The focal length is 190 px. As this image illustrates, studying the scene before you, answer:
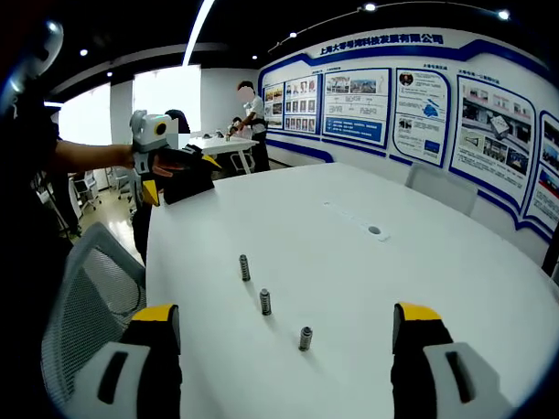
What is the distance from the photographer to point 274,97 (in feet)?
12.673

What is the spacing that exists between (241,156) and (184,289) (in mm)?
2202

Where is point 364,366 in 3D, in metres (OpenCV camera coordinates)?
(0.119, 0.223, 0.187)

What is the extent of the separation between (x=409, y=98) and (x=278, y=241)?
2206 mm

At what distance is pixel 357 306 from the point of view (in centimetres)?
29.2

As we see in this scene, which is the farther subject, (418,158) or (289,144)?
(289,144)

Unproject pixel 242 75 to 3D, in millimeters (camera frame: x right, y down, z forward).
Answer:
(-979, -3490, 4083)

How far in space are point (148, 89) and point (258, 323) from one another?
16.864 feet

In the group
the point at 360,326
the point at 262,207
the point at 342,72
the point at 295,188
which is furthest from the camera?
the point at 342,72

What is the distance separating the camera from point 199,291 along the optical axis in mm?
323

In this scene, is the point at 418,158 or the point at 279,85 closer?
the point at 418,158

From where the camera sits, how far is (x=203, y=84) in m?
3.740

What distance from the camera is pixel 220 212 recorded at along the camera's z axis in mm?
614

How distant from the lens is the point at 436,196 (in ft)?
2.502

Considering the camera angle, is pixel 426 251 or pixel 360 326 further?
pixel 426 251

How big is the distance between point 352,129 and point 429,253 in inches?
95.06

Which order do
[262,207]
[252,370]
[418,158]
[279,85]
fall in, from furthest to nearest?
[279,85] > [418,158] > [262,207] > [252,370]

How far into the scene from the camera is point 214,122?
14.057 ft

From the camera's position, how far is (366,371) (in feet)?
0.585

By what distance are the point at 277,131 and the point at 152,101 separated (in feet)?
10.379

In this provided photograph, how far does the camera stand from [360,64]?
73.29 inches

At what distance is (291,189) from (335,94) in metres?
2.452

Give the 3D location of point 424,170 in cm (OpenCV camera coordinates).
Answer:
(78.7, -22.3, 82.7)
